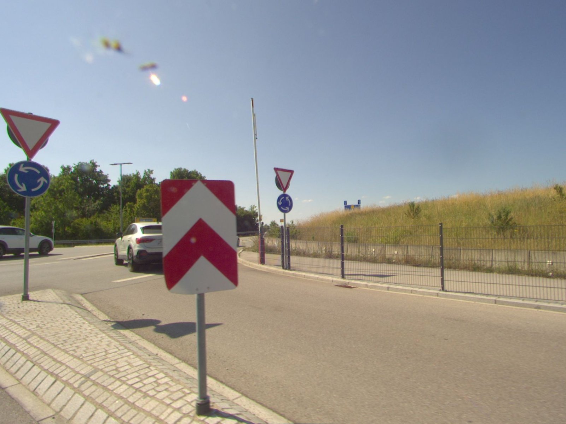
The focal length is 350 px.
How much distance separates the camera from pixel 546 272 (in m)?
9.35

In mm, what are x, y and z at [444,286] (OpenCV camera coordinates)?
(3790, 1680, 7951)

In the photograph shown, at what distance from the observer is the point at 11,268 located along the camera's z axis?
12446 millimetres

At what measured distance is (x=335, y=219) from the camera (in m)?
25.5

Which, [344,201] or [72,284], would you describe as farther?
[344,201]

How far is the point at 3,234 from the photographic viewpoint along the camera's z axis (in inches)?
673

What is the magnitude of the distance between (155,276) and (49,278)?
2.67 metres

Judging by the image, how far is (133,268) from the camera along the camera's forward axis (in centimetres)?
1105

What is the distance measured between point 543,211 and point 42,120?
18.5 metres

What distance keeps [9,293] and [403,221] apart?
17.5 meters

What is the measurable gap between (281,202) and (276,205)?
39 centimetres

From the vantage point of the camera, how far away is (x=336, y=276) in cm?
963

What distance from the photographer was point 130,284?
8.71 m

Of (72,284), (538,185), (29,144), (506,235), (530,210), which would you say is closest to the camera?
(29,144)

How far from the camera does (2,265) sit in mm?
13748

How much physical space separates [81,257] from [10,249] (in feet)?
11.5

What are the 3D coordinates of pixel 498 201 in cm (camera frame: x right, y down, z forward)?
(1221, -58, 1906)

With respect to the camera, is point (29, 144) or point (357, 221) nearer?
point (29, 144)

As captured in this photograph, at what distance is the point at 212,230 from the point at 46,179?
5.41 meters

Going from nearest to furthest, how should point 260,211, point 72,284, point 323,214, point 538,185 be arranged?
point 260,211 → point 72,284 → point 538,185 → point 323,214

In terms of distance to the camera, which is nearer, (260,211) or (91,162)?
(260,211)

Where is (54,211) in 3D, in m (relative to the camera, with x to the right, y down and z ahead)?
(-28.63, -0.09, 45.15)

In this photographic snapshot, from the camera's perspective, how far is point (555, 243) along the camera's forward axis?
12.6 meters
